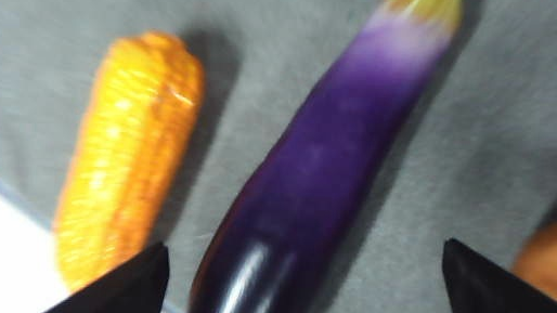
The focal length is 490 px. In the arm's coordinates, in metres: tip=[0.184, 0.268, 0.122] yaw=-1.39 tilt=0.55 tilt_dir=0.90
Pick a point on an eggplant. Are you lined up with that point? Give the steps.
Eggplant: at (324, 172)
Going straight down, the gripper lands at: (389, 215)
Error right in the image ≈ -0.016 m
Error up in the image ≈ 0.019 m
Image right, in the arm's axes = (cos(yaw), sin(yaw)) = (cos(-1.39), sin(-1.39)) = (0.180, -0.984)
Image up, in the arm's axes = (-sin(yaw), cos(yaw)) = (0.984, 0.180)
Move = error right × image right + error up × image up = -0.016 × (0.180, -0.984) + 0.019 × (0.984, 0.180) = (0.016, 0.019) m
New position = tip + move = (0.184, 0.268) + (0.016, 0.019) = (0.200, 0.287) m
Distance to move = √(0.016² + 0.019²) = 0.025 m
Lined up (within 0.02 m)? 0.025 ≥ 0.02, so no
